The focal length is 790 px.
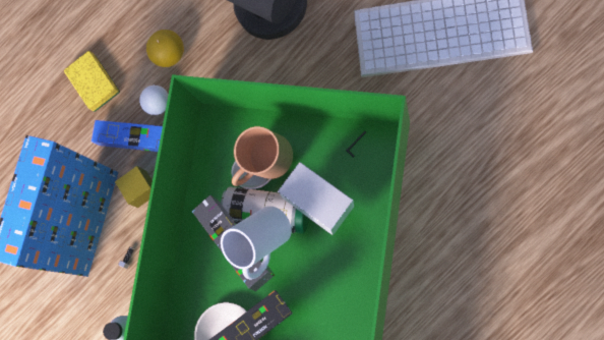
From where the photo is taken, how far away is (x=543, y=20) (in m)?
1.44

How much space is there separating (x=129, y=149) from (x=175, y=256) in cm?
23.2

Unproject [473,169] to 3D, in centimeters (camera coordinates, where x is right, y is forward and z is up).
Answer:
(29.8, 141.0, 0.1)

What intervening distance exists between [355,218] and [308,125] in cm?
19.3

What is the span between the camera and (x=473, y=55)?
1.43 meters

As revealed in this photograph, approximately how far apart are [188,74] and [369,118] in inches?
14.47

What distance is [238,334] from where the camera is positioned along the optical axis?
1.29 m

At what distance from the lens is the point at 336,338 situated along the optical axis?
1393 mm

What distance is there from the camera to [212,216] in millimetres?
1364

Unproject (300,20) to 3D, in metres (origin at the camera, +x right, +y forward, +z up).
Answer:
(-0.003, 1.508, 0.283)

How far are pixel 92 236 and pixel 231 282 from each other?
0.915 feet

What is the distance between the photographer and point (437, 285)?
138.4 centimetres

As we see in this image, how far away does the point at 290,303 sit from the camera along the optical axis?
1417 mm

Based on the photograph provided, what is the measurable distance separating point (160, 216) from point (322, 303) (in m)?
0.32

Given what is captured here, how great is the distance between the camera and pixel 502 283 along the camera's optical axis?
136.6cm

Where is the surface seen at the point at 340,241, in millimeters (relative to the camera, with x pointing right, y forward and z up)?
(67, 1423, -127)

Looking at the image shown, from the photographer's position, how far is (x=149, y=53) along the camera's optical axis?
149.9 cm
